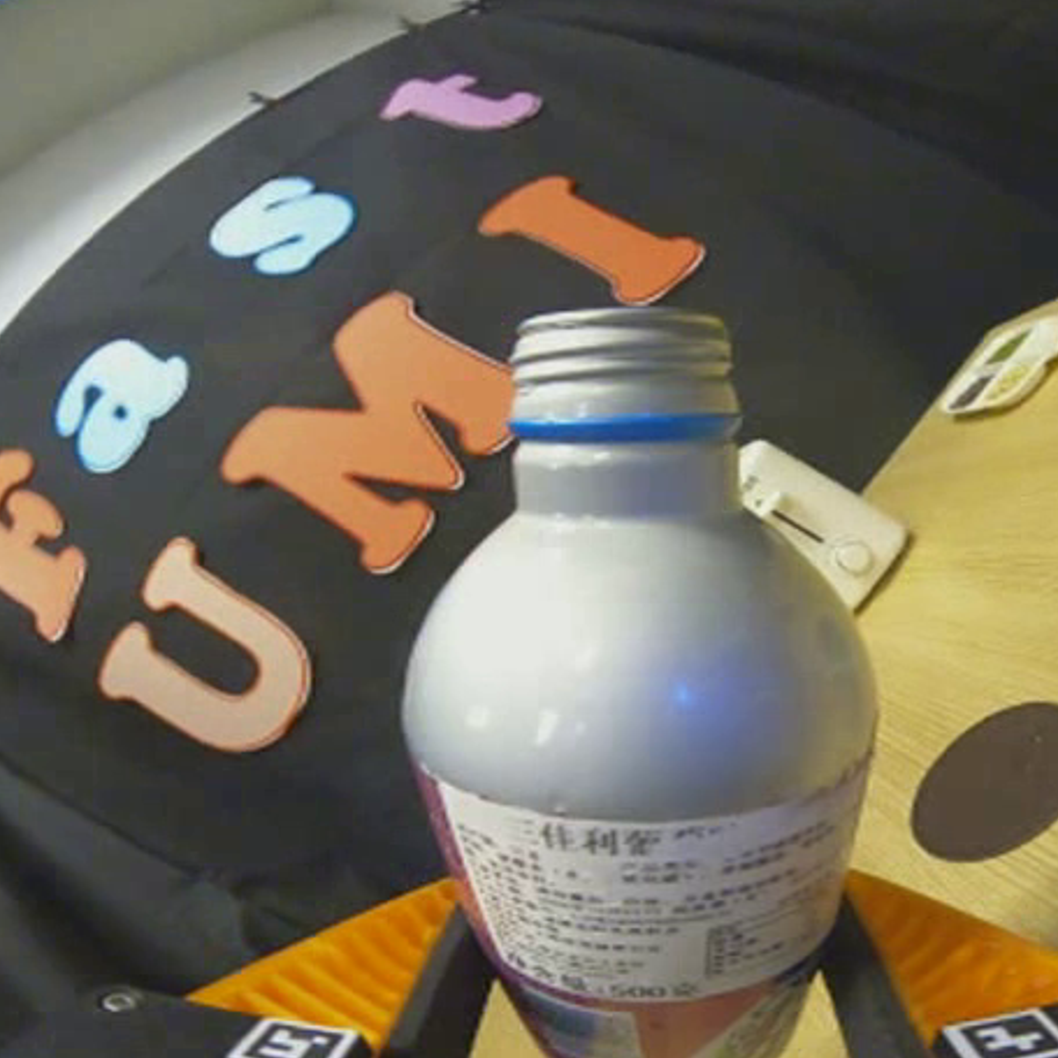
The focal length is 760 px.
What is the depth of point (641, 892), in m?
0.084
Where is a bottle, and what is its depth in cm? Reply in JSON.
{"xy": [660, 859], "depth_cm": 8.2}
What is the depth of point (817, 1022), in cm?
23.0
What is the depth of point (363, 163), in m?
0.663
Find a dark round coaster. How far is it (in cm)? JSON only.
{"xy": [1010, 755], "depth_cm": 25.2}
